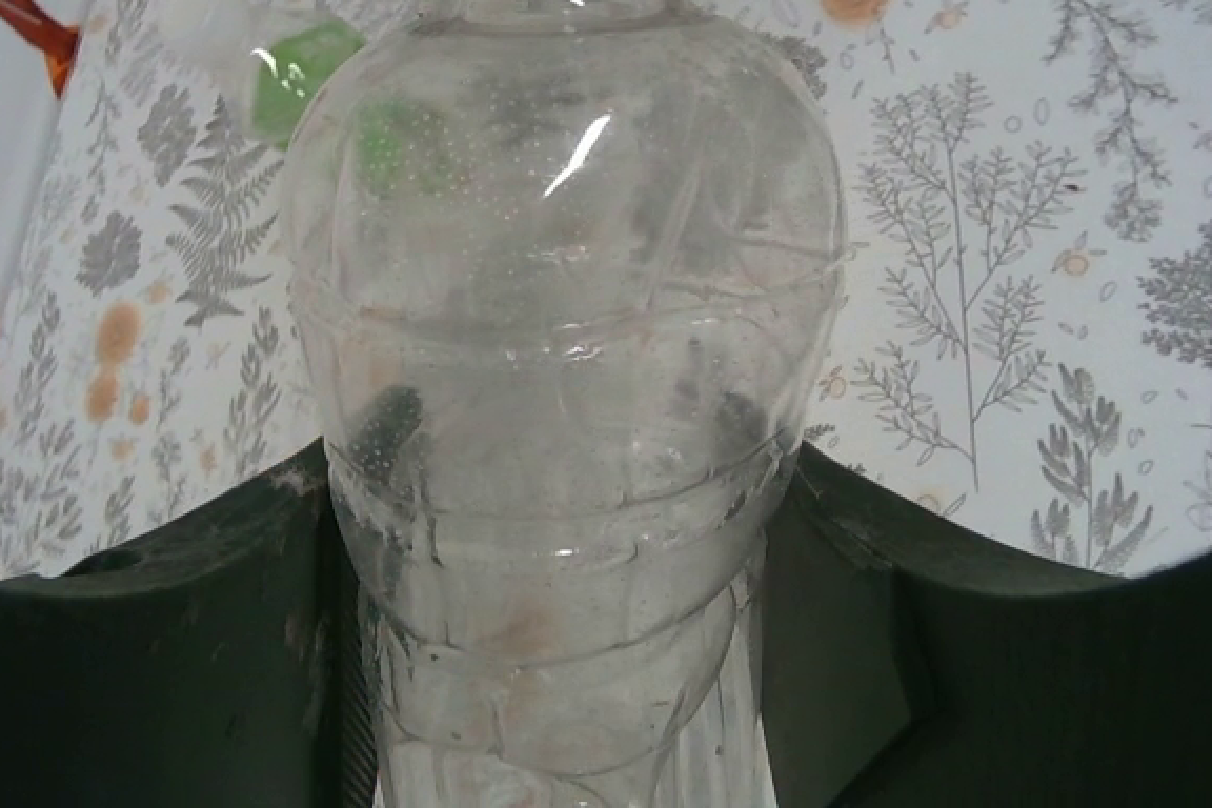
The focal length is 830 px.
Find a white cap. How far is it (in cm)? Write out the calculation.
Location: (203, 13)
Endpoints: (158, 21), (251, 21)
Apparent span = 251 − 158 = 93 px
Real span ≈ 3.4 cm
Distance from the camera = focal length × real span ÷ apparent span = 830 × 3.4 ÷ 93 = 30.3 cm
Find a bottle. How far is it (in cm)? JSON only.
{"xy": [268, 59], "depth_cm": 33.5}
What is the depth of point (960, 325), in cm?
32.2
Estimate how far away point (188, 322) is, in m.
0.51
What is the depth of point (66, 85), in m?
0.65
